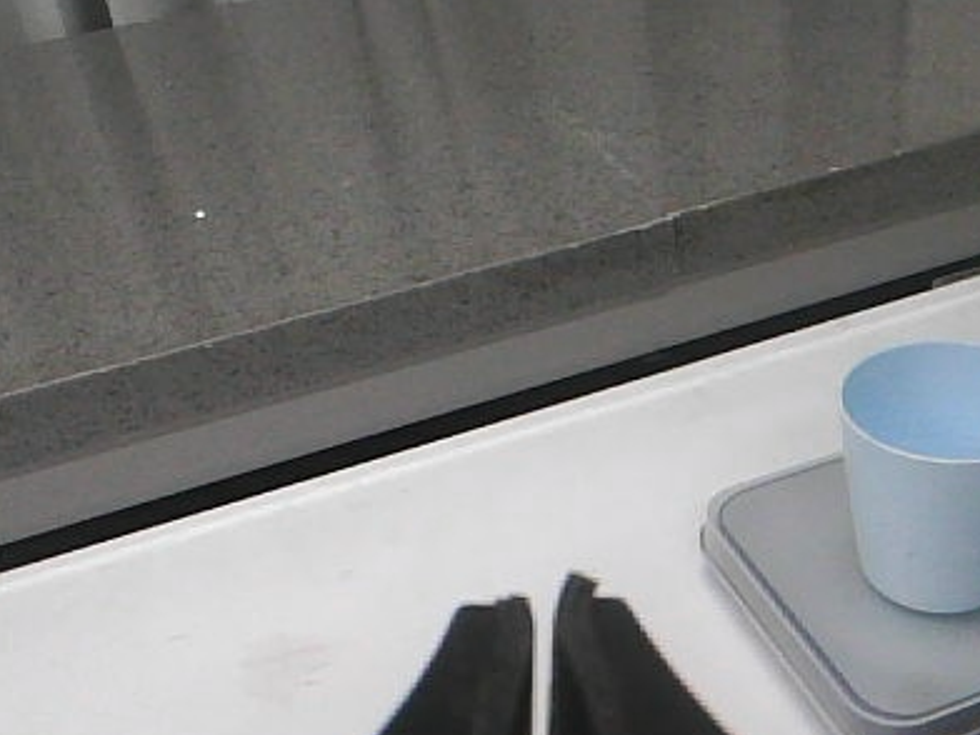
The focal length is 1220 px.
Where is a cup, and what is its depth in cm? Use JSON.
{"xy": [951, 426], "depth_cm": 47.4}
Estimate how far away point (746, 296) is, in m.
0.70
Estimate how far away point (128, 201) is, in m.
0.75
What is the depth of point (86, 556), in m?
0.62
